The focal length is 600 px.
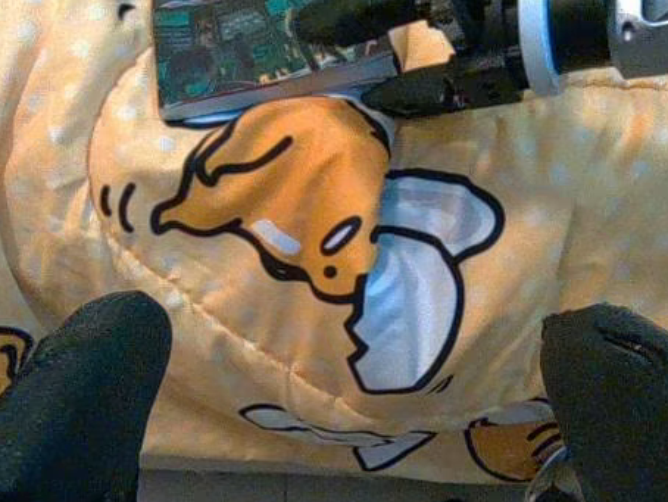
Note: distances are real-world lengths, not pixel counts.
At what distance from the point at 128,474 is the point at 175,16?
360mm

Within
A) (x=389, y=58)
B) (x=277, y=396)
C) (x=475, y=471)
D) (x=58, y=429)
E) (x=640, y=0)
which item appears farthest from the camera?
(x=475, y=471)

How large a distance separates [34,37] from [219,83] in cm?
12.0

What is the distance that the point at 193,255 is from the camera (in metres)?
0.367

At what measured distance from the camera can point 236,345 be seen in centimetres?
38.2

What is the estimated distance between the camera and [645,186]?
36.2 cm

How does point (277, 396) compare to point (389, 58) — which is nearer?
point (389, 58)

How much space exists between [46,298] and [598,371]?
0.377m

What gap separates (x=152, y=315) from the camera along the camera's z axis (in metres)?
0.094

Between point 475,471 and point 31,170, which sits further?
point 475,471

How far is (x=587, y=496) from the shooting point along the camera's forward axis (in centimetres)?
8.5

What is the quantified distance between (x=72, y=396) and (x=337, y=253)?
267mm

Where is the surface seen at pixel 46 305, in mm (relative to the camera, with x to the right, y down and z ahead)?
(-193, 37, 391)

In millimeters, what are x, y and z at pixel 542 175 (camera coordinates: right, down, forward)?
(121, -43, 358)

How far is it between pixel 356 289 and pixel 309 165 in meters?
0.072

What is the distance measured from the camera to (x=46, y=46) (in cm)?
36.1

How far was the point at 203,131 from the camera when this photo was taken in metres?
0.356

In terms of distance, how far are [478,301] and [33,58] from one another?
304 millimetres

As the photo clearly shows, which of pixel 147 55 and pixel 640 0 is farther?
pixel 147 55

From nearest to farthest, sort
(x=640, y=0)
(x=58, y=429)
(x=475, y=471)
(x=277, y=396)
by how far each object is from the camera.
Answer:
1. (x=58, y=429)
2. (x=640, y=0)
3. (x=277, y=396)
4. (x=475, y=471)

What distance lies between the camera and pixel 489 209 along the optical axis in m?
0.357

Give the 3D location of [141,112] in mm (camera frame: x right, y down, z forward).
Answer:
(-115, -82, 358)

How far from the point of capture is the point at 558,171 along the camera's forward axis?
0.358 metres
